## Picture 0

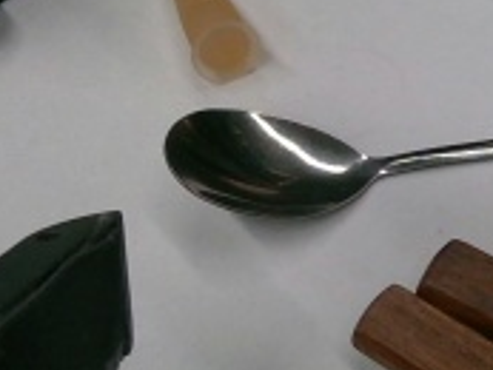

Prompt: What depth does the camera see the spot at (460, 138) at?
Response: 15.8cm

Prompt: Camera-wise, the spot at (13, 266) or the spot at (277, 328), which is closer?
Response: the spot at (13, 266)

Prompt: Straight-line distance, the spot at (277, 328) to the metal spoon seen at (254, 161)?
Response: 4.0cm

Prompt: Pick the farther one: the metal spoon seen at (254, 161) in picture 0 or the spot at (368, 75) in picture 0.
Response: the spot at (368, 75) in picture 0

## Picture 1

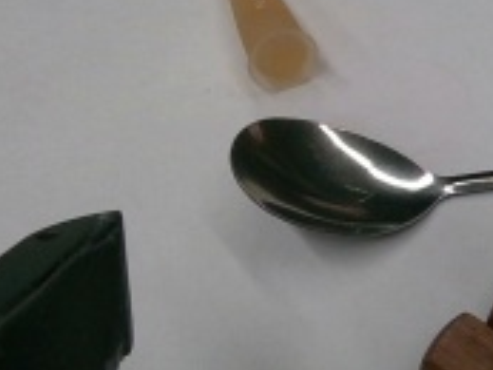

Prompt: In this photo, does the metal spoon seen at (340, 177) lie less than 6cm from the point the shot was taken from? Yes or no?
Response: no

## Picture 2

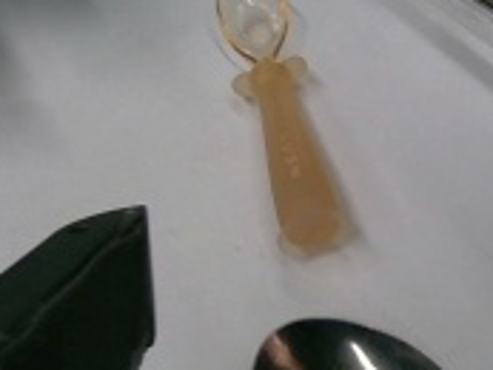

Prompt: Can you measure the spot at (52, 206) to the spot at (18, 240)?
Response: 1.5cm

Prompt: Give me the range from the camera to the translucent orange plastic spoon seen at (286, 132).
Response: 19.7cm

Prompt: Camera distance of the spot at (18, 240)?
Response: 21.3cm

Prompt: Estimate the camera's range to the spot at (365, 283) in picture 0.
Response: 13.9cm

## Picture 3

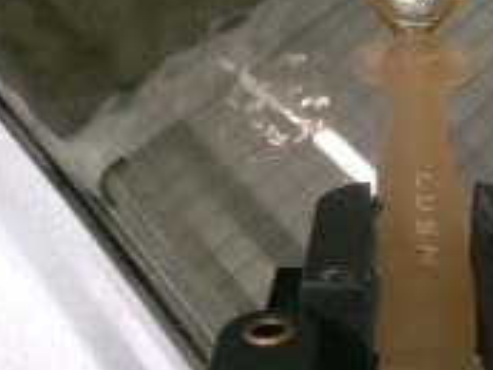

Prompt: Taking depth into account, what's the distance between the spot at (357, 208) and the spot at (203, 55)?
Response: 15.4cm

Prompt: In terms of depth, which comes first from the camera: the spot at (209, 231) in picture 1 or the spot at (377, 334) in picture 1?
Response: the spot at (377, 334) in picture 1

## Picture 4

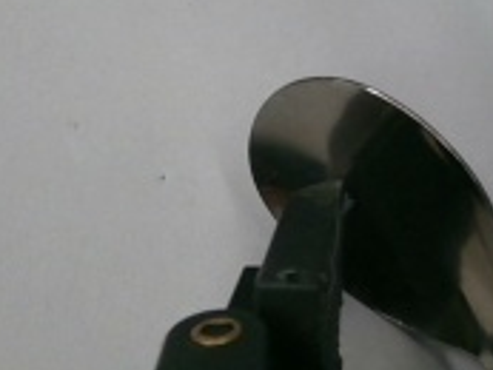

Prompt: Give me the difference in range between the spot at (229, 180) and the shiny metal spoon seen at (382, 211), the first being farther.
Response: 3.4cm

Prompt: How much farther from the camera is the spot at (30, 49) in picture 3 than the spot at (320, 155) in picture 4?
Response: 10.2cm

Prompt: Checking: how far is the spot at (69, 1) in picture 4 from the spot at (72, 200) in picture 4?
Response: 4.7cm

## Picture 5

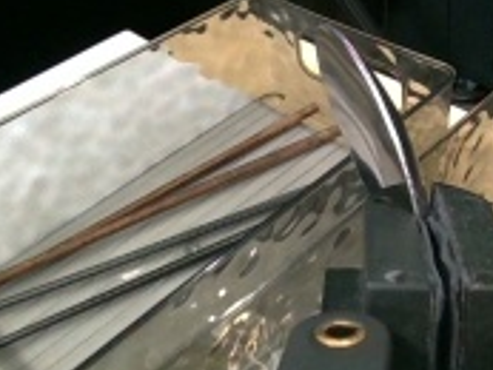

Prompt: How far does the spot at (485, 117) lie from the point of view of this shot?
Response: 29.2cm

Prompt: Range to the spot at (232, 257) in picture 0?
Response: 15.3cm

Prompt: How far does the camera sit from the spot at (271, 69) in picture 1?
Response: 18.3cm

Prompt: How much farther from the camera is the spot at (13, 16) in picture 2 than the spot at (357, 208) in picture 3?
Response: 20.8cm

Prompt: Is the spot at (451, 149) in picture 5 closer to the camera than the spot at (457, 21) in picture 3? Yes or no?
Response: no

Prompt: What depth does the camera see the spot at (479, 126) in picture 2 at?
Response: 19.6cm

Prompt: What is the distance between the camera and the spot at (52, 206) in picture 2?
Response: 21.9cm

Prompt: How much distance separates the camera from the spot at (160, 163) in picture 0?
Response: 17.9cm

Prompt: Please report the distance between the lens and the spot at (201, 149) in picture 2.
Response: 21.9cm

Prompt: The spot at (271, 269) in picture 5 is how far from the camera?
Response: 25.7cm

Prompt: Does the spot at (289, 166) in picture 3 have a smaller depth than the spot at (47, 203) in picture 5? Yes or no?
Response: yes

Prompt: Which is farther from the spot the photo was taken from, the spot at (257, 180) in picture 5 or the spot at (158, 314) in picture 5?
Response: the spot at (257, 180) in picture 5

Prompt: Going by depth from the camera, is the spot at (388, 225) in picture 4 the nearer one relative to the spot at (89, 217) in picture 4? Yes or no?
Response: yes

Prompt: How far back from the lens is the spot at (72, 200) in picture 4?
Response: 12.3cm

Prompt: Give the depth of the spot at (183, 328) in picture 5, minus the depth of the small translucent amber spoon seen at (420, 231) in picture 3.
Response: 15.0cm

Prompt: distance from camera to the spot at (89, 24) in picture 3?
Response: 19.9cm

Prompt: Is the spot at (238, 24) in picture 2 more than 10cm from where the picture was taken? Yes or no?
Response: yes

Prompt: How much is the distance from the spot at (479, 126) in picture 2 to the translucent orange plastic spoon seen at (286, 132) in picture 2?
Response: 6.4cm

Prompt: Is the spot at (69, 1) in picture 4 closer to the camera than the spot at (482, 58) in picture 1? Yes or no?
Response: yes

